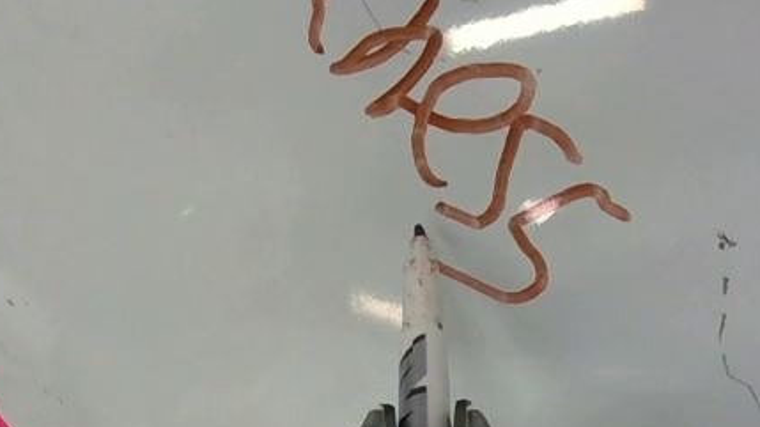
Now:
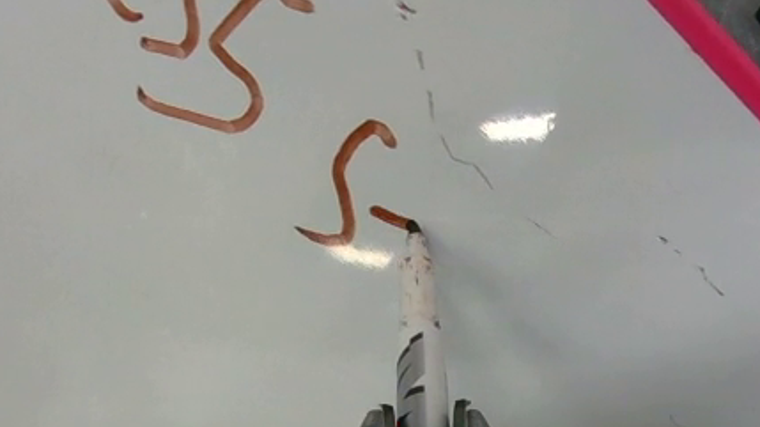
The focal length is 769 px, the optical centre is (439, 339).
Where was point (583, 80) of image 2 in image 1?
out of view
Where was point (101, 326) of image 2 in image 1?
out of view
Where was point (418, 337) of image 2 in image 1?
moved
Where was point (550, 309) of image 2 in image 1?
out of view
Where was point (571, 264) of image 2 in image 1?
out of view
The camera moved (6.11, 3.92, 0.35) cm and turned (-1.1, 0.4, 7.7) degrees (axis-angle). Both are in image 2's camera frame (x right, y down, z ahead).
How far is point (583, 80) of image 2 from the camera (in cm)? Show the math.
In image 1: out of view, so can't triangulate
Depth ≈ 15.3 cm
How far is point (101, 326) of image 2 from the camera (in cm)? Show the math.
In image 1: out of view, so can't triangulate
Depth ≈ 23.2 cm
